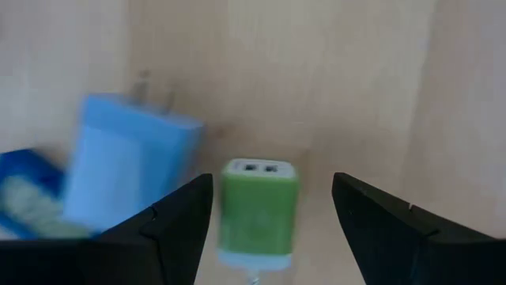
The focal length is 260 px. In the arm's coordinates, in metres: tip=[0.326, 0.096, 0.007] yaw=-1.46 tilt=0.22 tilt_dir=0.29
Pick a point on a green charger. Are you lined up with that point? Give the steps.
Green charger: pixel (257, 213)
Where the gripper would land: (277, 184)
Offset right in the picture ≈ -0.008 m
Offset up in the picture ≈ -0.008 m
Picture right, in the arm's axes = (cos(yaw), sin(yaw)) = (cos(-1.46), sin(-1.46)) = (0.111, -0.994)
Picture up, in the arm's axes = (-sin(yaw), cos(yaw)) = (0.994, 0.111)
Move = offset right · picture right + offset up · picture up = -0.008 · (0.111, -0.994) + (-0.008) · (0.994, 0.111) = (-0.009, 0.007) m
Target = tip + move = (0.326, 0.096) + (-0.009, 0.007) = (0.317, 0.103) m
Distance to move = √((-0.009)² + 0.007²) = 0.011 m
Lined up (within 0.02 m)? 0.011 < 0.02, so yes
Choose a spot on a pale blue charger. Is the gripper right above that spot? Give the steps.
Pale blue charger: pixel (122, 171)
Where the gripper would land: (277, 184)
Offset right in the picture ≈ -0.063 m
Offset up in the picture ≈ 0.007 m
Picture right, in the arm's axes = (cos(yaw), sin(yaw)) = (cos(-1.46), sin(-1.46)) = (0.111, -0.994)
Picture up, in the arm's axes = (-sin(yaw), cos(yaw)) = (0.994, 0.111)
Move = offset right · picture right + offset up · picture up = -0.063 · (0.111, -0.994) + 0.007 · (0.994, 0.111) = (0.000, 0.063) m
Target = tip + move = (0.326, 0.096) + (0.000, 0.063) = (0.326, 0.159) m
Distance to move = √(0.000² + 0.063²) = 0.063 m
Lined up (within 0.02 m)? 0.063 ≥ 0.02, so no
